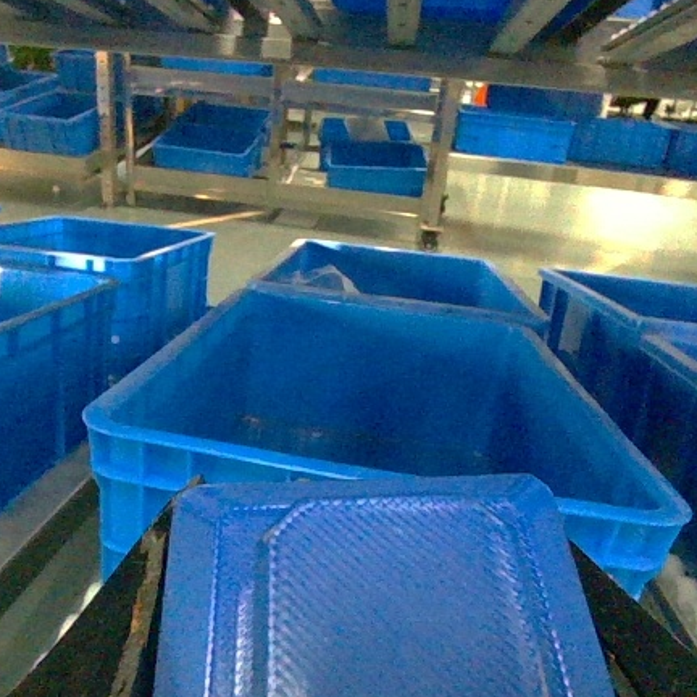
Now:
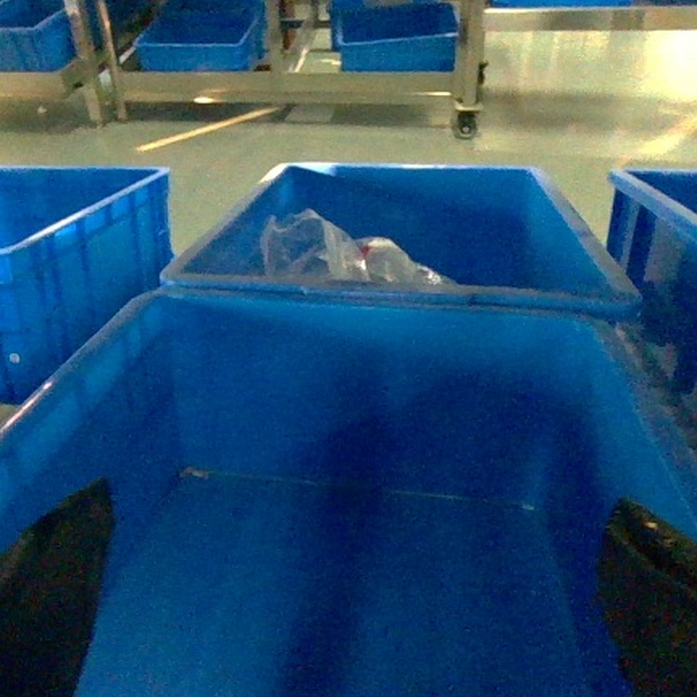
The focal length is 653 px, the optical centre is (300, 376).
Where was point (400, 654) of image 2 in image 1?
hidden
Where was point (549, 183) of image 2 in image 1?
[496, 268]
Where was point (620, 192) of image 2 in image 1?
[545, 281]
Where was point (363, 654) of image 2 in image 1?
hidden
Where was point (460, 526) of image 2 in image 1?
[432, 457]
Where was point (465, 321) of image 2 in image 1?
[443, 322]
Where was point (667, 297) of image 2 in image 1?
[573, 347]
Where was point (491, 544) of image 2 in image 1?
[452, 467]
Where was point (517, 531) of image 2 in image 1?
[469, 462]
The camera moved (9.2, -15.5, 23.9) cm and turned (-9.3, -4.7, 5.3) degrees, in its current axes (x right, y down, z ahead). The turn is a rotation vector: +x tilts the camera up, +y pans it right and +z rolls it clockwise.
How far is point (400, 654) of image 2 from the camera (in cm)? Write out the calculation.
In image 1: hidden, so can't triangulate
Depth by eye ≈ 39.2 cm
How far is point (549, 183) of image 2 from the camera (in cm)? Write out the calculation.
In image 1: (496, 268)
Lens distortion: small
Corrected for the turn = (496, 268) rotated by (9.3, 4.7, -5.3) degrees = (549, 128)
Shift in y = 128 - 183 = -55 px
Pixels from centre = 128 - 376 = -248 px
Depth = (focal length × move down - pixels from centre × move ahead) / shift = (653 × (-15.5) - (-248) × 23.9) / (-55) = (-10121.5 - (-5927.2)) / (-55) = -4194.3 / (-55) = 76.3 cm
